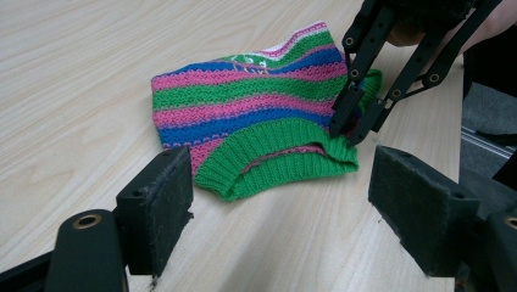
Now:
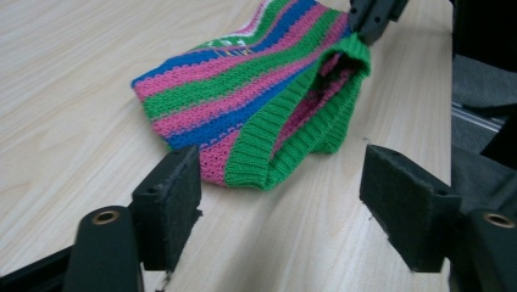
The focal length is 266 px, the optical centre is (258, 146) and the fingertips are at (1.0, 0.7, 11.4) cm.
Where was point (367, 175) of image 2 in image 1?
[377, 177]
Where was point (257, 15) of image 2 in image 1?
[288, 44]
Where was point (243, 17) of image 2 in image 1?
[266, 37]
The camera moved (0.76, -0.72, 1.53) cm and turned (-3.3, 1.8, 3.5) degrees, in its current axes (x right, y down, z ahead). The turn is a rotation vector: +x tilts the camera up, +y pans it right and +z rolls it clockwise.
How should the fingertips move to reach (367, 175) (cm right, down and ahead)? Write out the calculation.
Same point in image 1: (377, 177)
Lens distortion: small
Corrected for the turn = (377, 177) rotated by (3.3, -1.8, -3.5) degrees = (368, 154)
Shift in y = 154 - 175 = -21 px
Pixels from centre = 154 - 146 = 8 px
Depth = (focal length × move down - pixels from centre × move ahead) / shift = (266 × (-0.72) - 8 × 1.53) / (-21) = (-191.52 - 12.24) / (-21) = -203.76 / (-21) = 9.7 cm
Right of the camera = (x - centre x) × depth / focal length = (367 - 258) × 9.7 / 266 = 4.0 cm
Down from the camera = (y - centre y) × depth / focal length = (175 - 146) × 9.7 / 266 = 1.1 cm
From the fingertips = (right, down, depth) - fingertips = (4.0, 1.1, 9.7) - (1.0, 0.7, 11.4) = (3.0, 0.4, -1.7) cm
Between the fingers? maybe
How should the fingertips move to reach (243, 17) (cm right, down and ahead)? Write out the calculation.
Same point in image 1: (266, 37)
Lens distortion: small
Corrected for the turn = (266, 37) rotated by (3.3, -1.8, -3.5) degrees = (250, 19)
Shift in x = 250 - 243 = 7 px, too small to triangulate
Estimated depth ≈ 27.4 cm
Right of the camera = (x - centre x) × depth / focal length = (243 - 258) × 27.4 / 266 = -1.5 cm
Down from the camera = (y - centre y) × depth / focal length = (17 - 146) × 27.4 / 266 = -13.3 cm
From the fingertips = (right, down, depth) - fingertips = (-1.5, -13.3, 27.4) - (1.0, 0.7, 11.4) = (-2.5, -14.0, 16.0) cm
Between the fingers? no
